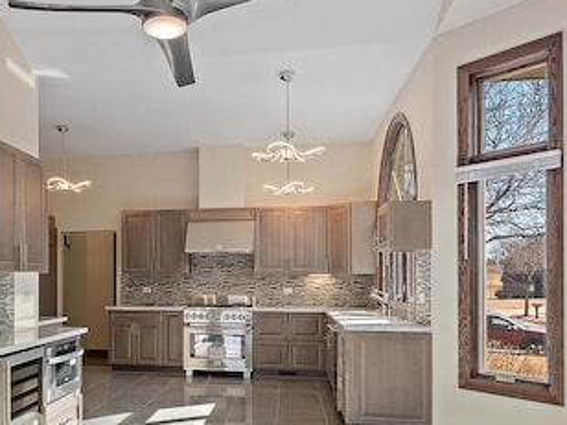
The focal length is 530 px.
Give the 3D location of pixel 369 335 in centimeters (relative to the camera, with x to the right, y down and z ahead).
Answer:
(65, 99, 432)

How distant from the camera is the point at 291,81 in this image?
5.65 metres

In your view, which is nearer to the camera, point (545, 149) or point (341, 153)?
point (545, 149)

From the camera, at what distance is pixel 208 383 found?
20.7 ft

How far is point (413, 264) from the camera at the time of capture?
5227mm

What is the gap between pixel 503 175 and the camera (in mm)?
4043

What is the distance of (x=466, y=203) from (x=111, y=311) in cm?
483

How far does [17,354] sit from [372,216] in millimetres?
4986

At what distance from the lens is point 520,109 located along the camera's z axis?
13.5 ft

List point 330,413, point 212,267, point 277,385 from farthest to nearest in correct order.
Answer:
point 212,267 → point 277,385 → point 330,413

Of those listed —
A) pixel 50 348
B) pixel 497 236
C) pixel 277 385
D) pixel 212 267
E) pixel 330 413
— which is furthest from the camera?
pixel 212 267

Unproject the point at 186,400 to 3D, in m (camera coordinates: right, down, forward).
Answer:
(-1.03, 2.00, 5.38)

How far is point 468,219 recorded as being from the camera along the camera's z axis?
4.18 meters

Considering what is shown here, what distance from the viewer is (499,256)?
407 centimetres

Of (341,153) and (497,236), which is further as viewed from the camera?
(341,153)

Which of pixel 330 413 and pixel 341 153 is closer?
pixel 330 413

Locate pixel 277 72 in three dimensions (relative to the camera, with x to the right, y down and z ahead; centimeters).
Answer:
(-11, -133, 541)

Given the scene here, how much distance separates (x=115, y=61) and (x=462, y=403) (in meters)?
4.13

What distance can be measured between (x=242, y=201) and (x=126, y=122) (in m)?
1.96

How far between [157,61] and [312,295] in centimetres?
390

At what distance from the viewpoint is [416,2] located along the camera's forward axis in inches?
177

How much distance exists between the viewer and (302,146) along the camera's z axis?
7.82 m

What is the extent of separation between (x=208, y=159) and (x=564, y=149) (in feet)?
15.6
